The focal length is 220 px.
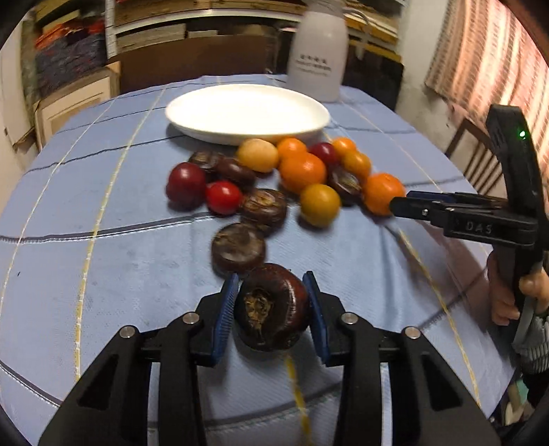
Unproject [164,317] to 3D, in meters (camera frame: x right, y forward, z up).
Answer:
(-0.075, 0.124, -0.065)

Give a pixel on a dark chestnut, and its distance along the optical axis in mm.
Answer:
(271, 307), 94 mm

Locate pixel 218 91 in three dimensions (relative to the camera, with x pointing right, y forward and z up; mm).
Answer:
(-110, 363, 264)

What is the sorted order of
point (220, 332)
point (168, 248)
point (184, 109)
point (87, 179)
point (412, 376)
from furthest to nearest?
point (184, 109)
point (87, 179)
point (168, 248)
point (220, 332)
point (412, 376)

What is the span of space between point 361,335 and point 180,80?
4.228 ft

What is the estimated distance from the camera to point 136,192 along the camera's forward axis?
0.649 ft

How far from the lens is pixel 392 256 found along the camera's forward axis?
0.180 m

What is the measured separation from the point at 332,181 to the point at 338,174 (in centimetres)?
1.3

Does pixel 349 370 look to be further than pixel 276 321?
No

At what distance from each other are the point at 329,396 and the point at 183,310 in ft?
0.375

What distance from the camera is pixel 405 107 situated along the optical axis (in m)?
1.246

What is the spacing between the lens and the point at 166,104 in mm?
375

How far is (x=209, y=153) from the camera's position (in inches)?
8.39

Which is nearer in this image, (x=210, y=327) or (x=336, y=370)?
(x=210, y=327)

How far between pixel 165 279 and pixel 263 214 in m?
0.093

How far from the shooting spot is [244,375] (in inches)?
4.25

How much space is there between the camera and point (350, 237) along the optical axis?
0.627 ft

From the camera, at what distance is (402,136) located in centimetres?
38.9
